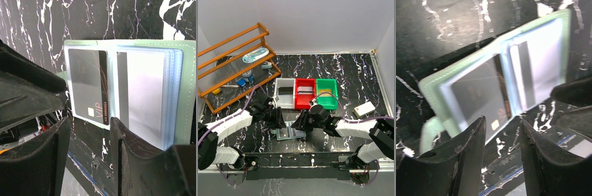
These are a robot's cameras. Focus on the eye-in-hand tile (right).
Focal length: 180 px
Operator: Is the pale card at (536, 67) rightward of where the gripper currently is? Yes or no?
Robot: yes
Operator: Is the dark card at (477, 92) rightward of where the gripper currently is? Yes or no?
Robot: no
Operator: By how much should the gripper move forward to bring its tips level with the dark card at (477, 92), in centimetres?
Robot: It's 2.1 centimetres.
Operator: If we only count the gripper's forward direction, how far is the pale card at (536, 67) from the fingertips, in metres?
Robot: 0.062 metres forward.
